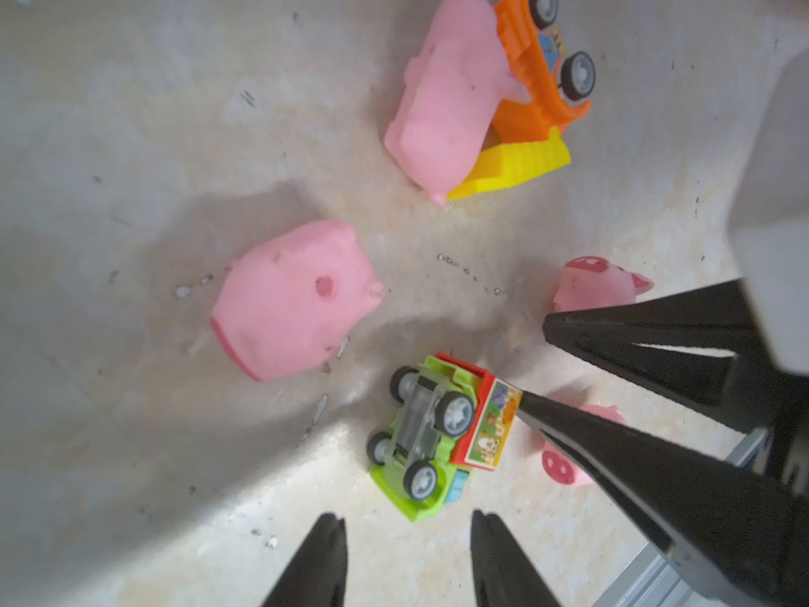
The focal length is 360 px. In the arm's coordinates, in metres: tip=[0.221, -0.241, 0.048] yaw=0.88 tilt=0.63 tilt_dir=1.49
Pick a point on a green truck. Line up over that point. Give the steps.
Green truck: pixel (428, 440)
Spot straight below the gripper: (342, 456)
Error right in the picture ≈ 0.017 m
Error up in the picture ≈ 0.012 m
Picture right, in the arm's axes = (cos(yaw), sin(yaw)) = (cos(0.88), sin(0.88)) = (0.637, 0.771)
Picture up, in the arm's axes = (-sin(yaw), cos(yaw)) = (-0.771, 0.637)
Move = error right × picture right + error up × picture up = 0.017 × (0.637, 0.771) + 0.012 × (-0.771, 0.637) = (0.002, 0.021) m
Goal = tip + move = (0.221, -0.241) + (0.002, 0.021) = (0.223, -0.220) m
Length of the move = √(0.002² + 0.021²) = 0.021 m
Lined up already (within 0.02 m)? 0.021 ≥ 0.02, so no
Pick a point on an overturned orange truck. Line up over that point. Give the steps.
Overturned orange truck: pixel (541, 68)
Spot straight below the gripper: (342, 456)
Error right in the picture ≈ 0.051 m
Error up in the picture ≈ 0.115 m
Picture right, in the arm's axes = (cos(yaw), sin(yaw)) = (cos(0.88), sin(0.88)) = (0.637, 0.771)
Picture up, in the arm's axes = (-sin(yaw), cos(yaw)) = (-0.771, 0.637)
Move = error right × picture right + error up × picture up = 0.051 × (0.637, 0.771) + 0.115 × (-0.771, 0.637) = (-0.056, 0.113) m
Goal = tip + move = (0.221, -0.241) + (-0.056, 0.113) = (0.165, -0.128) m
Length of the move = √((-0.056)² + 0.113²) = 0.126 m
Lined up already (within 0.02 m)? 0.126 ≥ 0.02, so no
